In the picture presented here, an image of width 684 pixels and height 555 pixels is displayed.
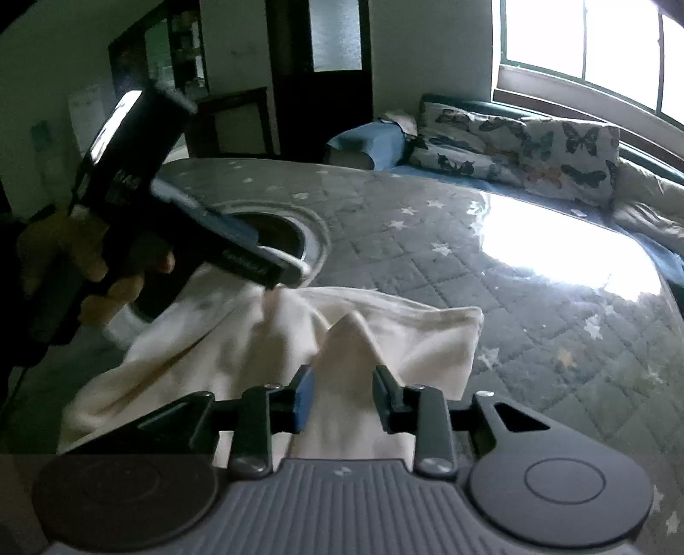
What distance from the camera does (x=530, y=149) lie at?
1.311m

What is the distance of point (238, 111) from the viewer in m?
2.340

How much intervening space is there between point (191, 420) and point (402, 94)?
2154 mm

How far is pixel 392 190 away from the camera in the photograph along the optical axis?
495 millimetres

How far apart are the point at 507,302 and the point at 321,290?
0.186m

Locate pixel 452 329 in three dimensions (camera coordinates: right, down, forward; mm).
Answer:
(87, 27, 244)

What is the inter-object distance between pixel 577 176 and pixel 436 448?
5.870 feet

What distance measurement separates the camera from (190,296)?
27.6 cm

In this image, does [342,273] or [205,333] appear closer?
[205,333]

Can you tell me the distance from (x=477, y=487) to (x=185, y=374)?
0.216 m

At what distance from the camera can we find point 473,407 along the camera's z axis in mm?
88

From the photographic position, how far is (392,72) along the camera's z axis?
5.383 ft

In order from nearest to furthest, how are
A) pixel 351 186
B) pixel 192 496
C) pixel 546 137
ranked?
pixel 192 496 < pixel 351 186 < pixel 546 137

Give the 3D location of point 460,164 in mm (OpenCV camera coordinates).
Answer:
(585, -664, 1415)

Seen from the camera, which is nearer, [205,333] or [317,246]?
[205,333]

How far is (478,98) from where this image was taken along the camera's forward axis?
1.504 m

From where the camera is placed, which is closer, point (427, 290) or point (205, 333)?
point (205, 333)

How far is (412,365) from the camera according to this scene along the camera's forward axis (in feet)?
0.751

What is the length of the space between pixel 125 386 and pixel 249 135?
2819 millimetres

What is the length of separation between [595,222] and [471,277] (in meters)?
1.328

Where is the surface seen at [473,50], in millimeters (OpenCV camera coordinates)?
(759, -1449, 1316)

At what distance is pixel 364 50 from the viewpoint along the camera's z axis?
164.4 centimetres

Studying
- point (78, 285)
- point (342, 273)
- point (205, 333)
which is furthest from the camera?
point (342, 273)
